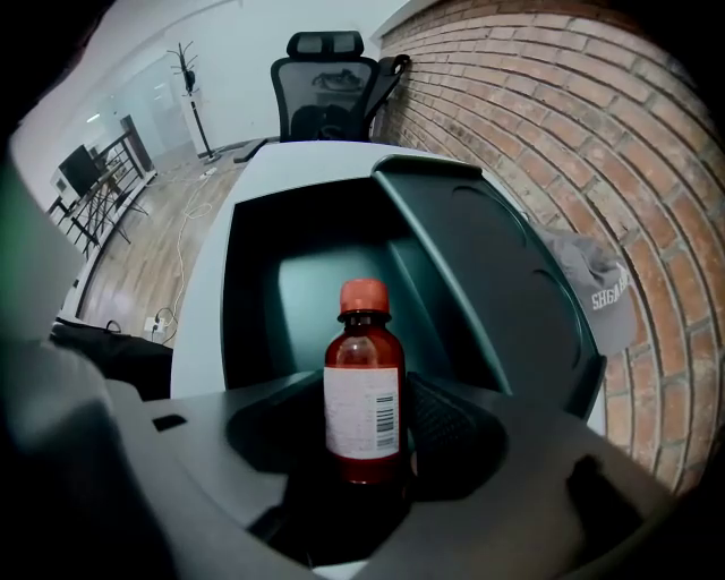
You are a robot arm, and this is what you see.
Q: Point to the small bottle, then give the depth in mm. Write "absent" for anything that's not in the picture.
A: <363, 381>, 77 mm
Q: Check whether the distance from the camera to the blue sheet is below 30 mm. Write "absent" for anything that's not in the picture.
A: absent
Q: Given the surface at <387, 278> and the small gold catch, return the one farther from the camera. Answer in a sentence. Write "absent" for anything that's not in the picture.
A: absent
